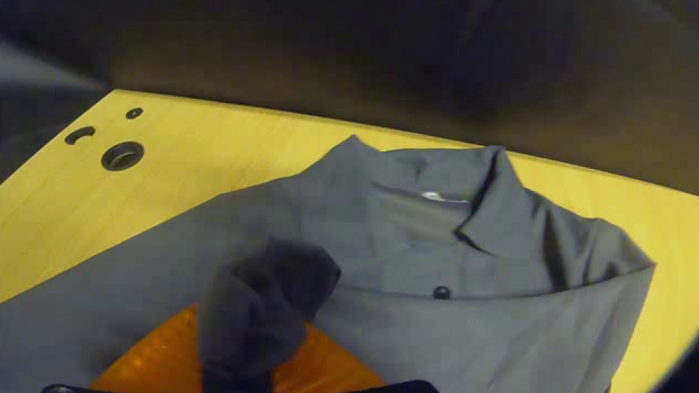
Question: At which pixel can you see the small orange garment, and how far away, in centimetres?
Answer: no small orange garment in view

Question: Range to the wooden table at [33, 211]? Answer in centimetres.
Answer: 26.3 cm

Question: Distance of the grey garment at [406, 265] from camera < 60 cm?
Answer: yes

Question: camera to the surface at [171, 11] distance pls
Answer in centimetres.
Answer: 24.4 cm

